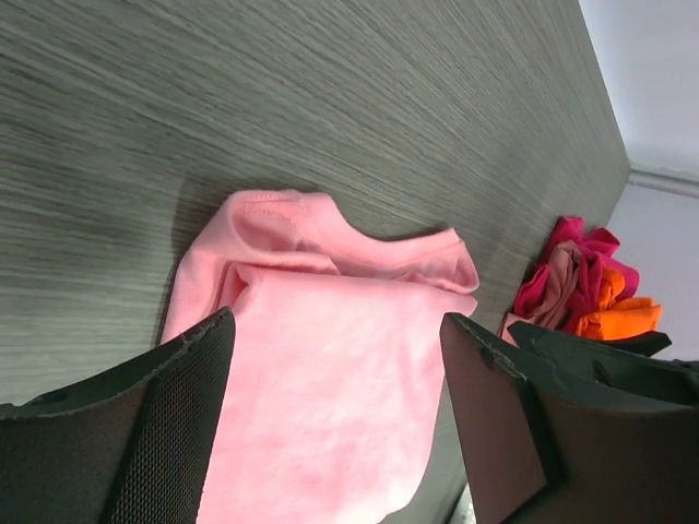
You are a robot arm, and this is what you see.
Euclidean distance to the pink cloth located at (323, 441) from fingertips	12.3 centimetres.
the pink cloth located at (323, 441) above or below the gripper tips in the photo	Below.
